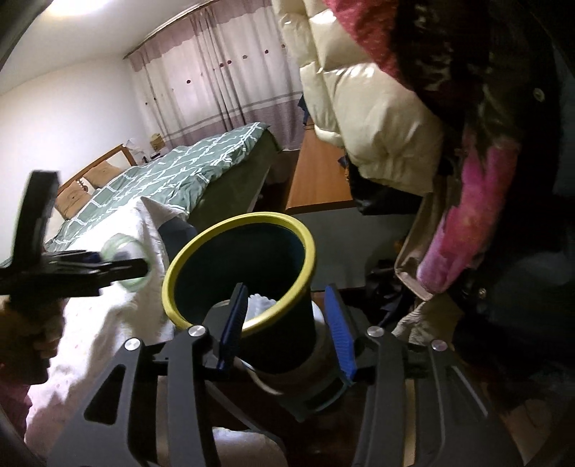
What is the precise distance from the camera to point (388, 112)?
147 mm

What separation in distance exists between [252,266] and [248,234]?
65 millimetres

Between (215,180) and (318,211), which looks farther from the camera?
(215,180)

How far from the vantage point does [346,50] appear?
152mm

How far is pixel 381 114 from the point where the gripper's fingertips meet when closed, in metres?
0.160

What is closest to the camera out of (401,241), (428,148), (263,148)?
(428,148)

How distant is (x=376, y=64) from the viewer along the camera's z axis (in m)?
0.117

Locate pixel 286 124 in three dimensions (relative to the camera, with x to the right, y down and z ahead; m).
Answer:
(0.013, -1.423, 2.600)

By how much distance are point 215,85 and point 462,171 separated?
3.180 metres

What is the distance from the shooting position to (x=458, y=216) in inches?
5.17

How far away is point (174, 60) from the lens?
2104 millimetres

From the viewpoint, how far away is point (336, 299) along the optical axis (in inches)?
3.95

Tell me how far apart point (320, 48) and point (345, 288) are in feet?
2.507

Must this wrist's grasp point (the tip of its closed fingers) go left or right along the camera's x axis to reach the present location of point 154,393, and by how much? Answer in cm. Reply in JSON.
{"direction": "left", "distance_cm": 4.8}

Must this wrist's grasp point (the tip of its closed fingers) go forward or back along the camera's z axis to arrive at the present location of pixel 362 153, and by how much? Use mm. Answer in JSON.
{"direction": "forward", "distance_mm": 61}

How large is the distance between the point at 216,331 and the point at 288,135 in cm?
292.7

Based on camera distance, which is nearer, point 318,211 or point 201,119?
point 318,211

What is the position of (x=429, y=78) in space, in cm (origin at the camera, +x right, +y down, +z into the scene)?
(9.8, -10.7, 9.7)

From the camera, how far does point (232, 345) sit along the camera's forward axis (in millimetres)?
79

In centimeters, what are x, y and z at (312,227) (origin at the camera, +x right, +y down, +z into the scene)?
(7.9, -2.2, 63.6)

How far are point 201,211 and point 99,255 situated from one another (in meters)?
0.784

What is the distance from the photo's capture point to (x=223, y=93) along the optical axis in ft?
8.015

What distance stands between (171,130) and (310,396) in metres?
3.589

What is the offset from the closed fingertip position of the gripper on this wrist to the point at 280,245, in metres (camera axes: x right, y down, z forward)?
(-0.009, -0.019, 0.247)

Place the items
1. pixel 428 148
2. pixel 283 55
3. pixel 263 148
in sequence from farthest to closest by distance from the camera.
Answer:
pixel 283 55 → pixel 263 148 → pixel 428 148

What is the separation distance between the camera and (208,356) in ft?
0.216

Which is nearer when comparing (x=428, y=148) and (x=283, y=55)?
(x=428, y=148)
